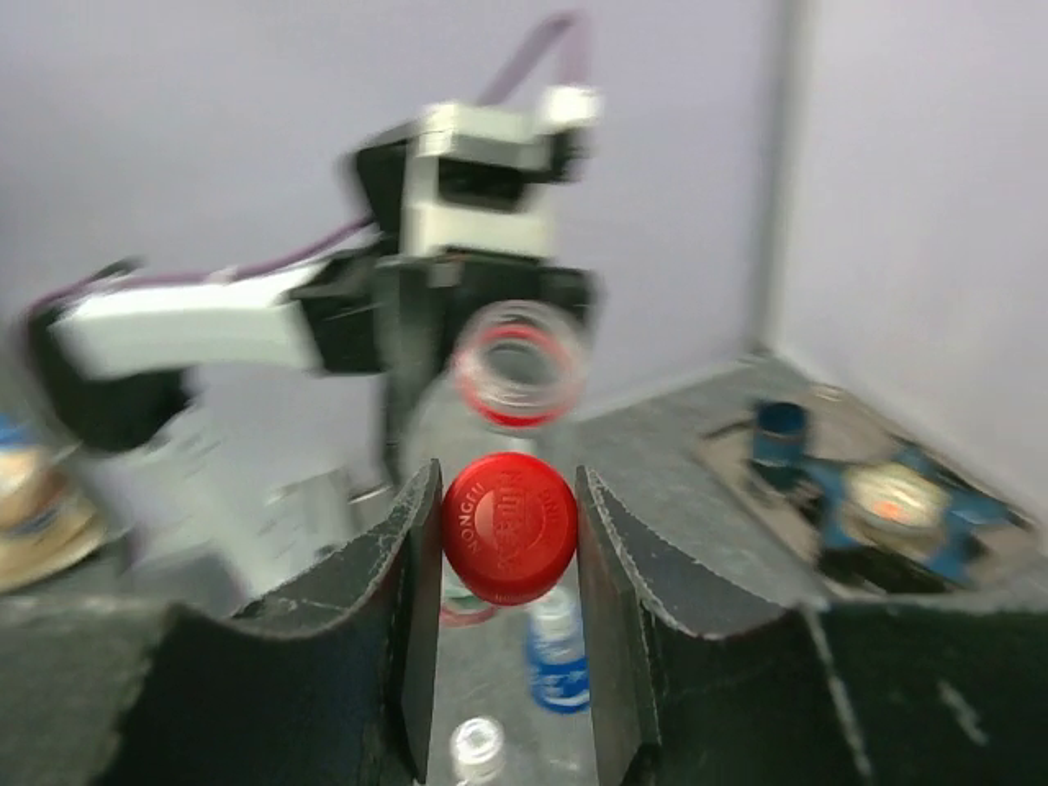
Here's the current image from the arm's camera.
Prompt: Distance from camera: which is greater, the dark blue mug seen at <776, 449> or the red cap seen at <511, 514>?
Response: The dark blue mug.

